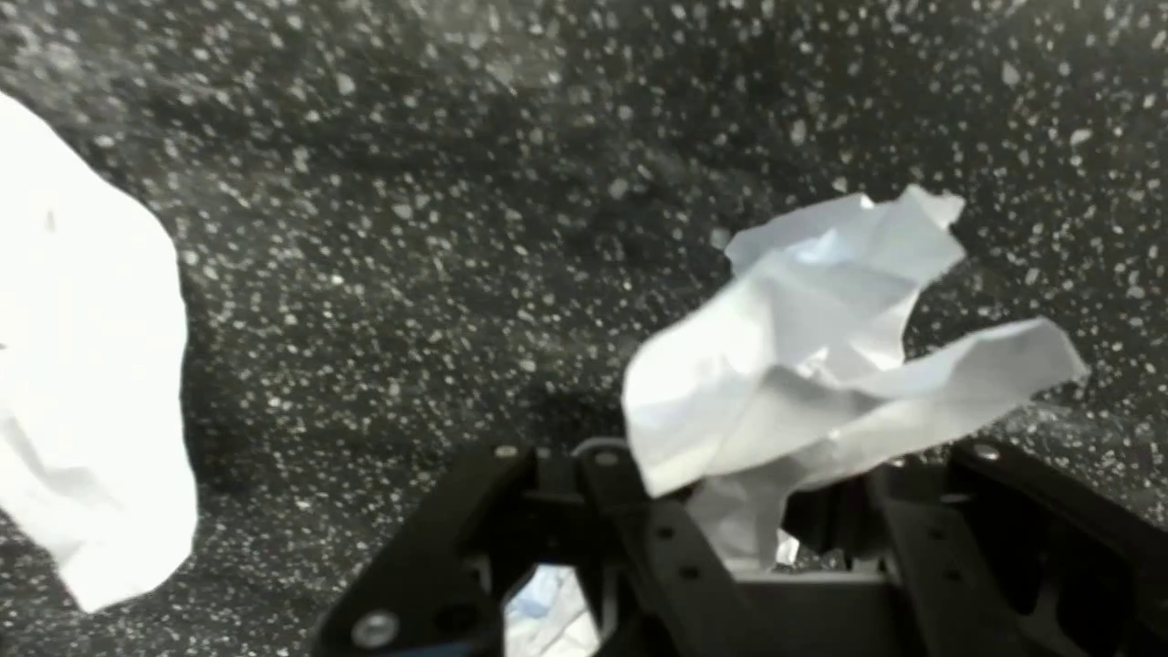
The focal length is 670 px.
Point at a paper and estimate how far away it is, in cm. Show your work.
Location: (95, 466)
Endpoints: (98, 175), (98, 609)
Size in the image = 609 - 175 = 434 px
Real size: about 9.5 cm
Depth = focal length * real size / size in the image = 670 * 9.5 / 434 = 14.7 cm
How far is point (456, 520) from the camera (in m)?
0.105
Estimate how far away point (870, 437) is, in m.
0.120
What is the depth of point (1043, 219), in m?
0.138
